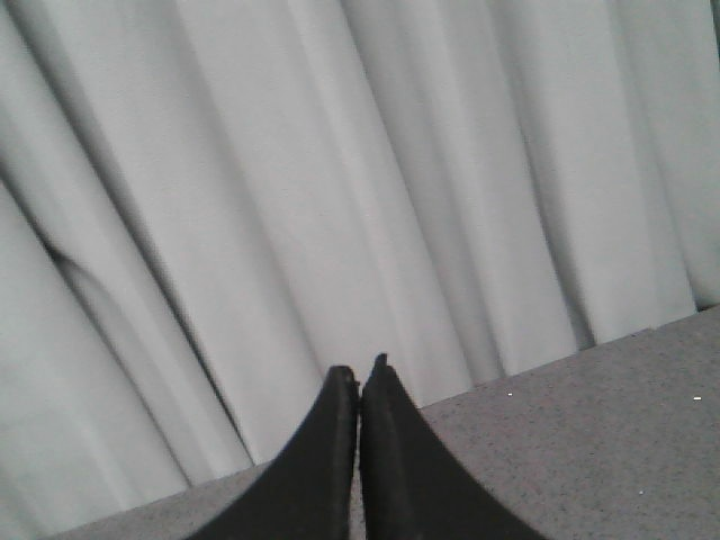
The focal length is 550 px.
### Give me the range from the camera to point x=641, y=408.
Around 21.4 inches.

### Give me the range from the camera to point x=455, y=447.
Around 22.1 inches.

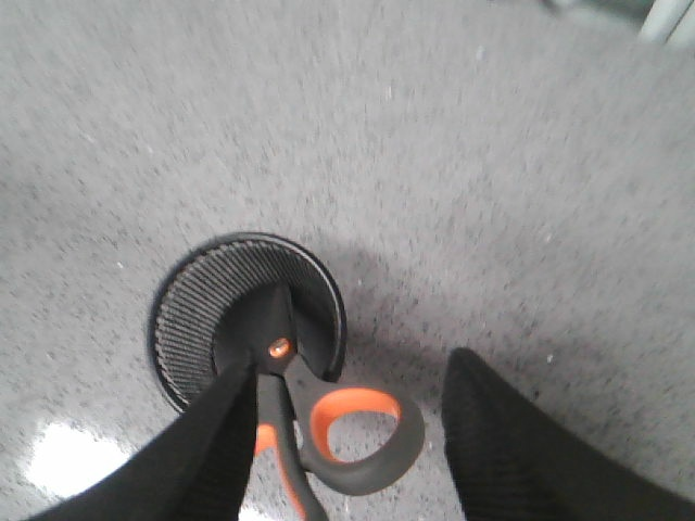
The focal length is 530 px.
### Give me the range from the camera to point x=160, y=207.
Around 14.0 inches.

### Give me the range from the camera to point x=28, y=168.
Around 14.4 inches.

